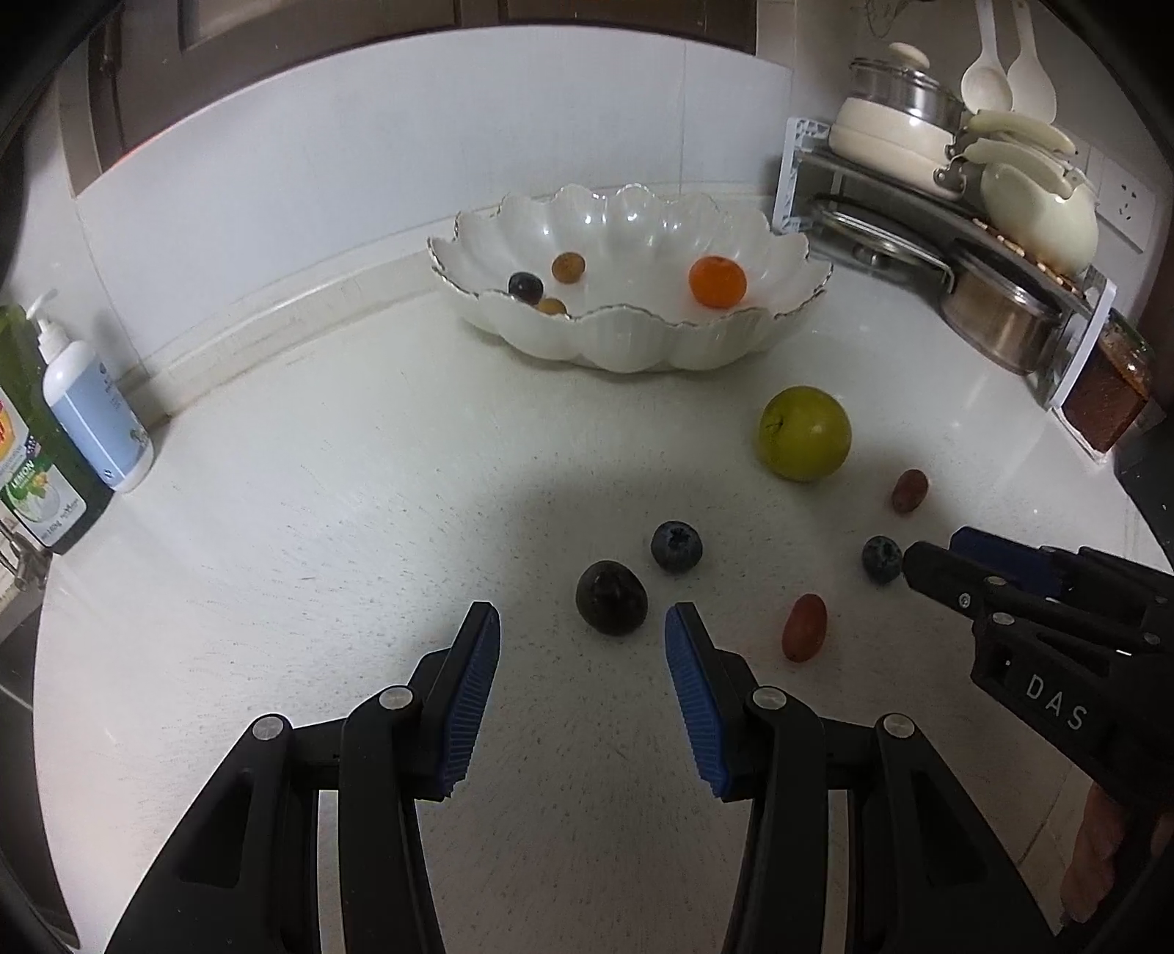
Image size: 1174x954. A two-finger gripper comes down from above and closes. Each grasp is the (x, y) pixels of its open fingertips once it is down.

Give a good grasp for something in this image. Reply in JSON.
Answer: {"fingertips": [[759, 616], [840, 649]]}

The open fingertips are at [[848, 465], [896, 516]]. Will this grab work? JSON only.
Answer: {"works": false, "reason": "slips"}

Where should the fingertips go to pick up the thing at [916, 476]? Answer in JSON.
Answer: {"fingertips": [[883, 472], [929, 522]]}

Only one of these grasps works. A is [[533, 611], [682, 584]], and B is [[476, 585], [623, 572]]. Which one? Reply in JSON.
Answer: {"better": "A", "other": "finger_hits_object"}

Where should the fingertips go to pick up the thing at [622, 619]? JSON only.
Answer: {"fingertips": [[551, 602], [672, 612]]}

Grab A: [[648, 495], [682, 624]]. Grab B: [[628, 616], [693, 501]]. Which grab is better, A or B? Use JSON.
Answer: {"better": "A", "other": "blocked"}

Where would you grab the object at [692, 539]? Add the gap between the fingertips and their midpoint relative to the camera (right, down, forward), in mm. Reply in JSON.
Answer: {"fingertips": [[627, 539], [723, 566]], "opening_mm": 44, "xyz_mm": [40, 24, 192]}

